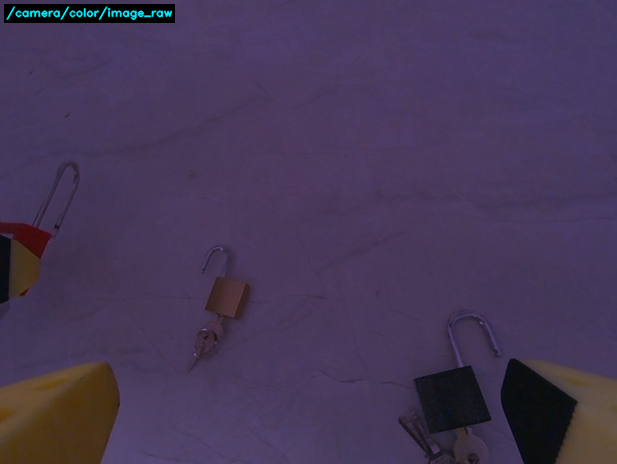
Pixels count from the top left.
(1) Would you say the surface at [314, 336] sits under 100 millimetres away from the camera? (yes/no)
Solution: no
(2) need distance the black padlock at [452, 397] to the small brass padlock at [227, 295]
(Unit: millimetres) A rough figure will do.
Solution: about 147 millimetres
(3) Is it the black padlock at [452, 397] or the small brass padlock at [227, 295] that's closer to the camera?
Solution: the black padlock
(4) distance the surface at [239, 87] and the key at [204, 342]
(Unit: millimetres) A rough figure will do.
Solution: about 226 millimetres
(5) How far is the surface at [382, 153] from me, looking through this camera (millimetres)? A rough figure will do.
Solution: about 291 millimetres
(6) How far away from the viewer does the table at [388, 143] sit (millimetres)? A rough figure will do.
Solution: about 293 millimetres
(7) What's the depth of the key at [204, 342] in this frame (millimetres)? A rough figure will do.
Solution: about 254 millimetres
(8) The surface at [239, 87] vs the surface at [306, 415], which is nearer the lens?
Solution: the surface at [306, 415]
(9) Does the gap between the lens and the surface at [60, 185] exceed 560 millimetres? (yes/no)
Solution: no
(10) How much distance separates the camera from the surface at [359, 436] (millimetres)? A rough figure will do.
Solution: about 217 millimetres
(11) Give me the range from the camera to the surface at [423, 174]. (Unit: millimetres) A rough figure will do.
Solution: about 276 millimetres
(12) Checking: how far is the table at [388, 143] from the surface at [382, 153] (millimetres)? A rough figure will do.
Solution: about 10 millimetres
